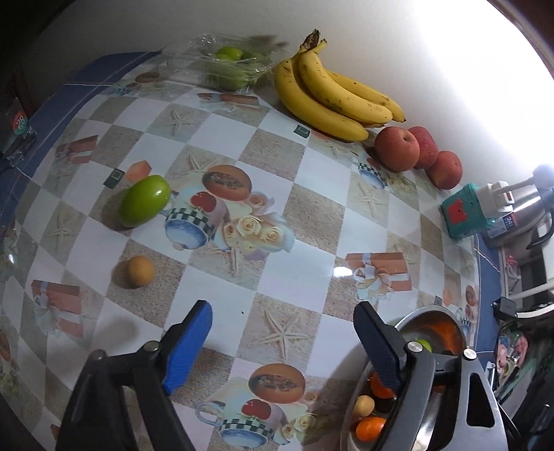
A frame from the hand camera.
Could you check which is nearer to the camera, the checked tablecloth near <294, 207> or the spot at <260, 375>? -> The spot at <260, 375>
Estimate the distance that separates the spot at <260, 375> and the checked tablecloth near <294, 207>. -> Around 17.0 centimeters
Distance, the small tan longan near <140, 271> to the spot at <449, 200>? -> Around 46.2 centimeters
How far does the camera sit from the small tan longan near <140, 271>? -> Around 14.4 centimeters
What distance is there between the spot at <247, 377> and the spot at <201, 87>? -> Around 38.8 centimeters
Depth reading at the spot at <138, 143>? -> Around 19.6 centimeters
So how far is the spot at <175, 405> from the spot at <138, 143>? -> Around 28.6 centimeters
